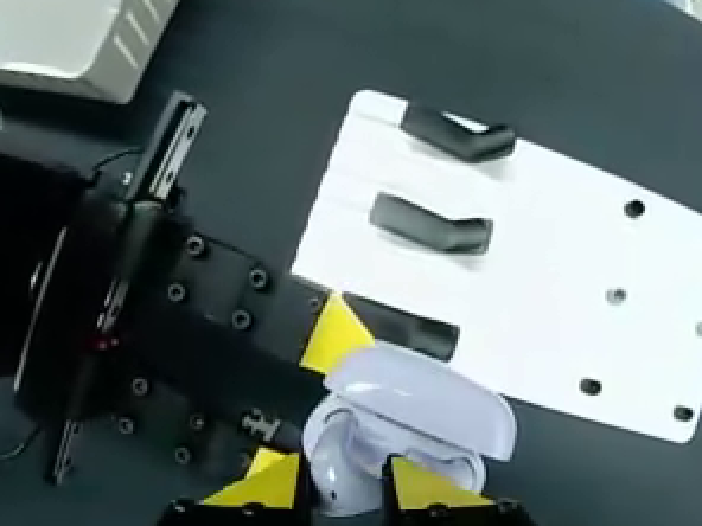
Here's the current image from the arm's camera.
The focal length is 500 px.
camera to point 271,100 distance pls
(Unit: centimetres) Just the number.
=> 32.8
Between point 243,505 and point 50,107, which is at greater depth?
=> point 50,107
Is point 65,271 or point 214,58 the nearer one?
=> point 65,271
in the picture how much farther away point 513,356 is than point 428,413
(Unit: centimetres) Just the number.
=> 18.3
Distance from point 271,100 to point 50,107, in centimetres? Just the number.
=> 18.9
Compute the norm of the vector from point 243,505 to point 65,271. (Unit: centimetres) Just the number.
=> 8.9
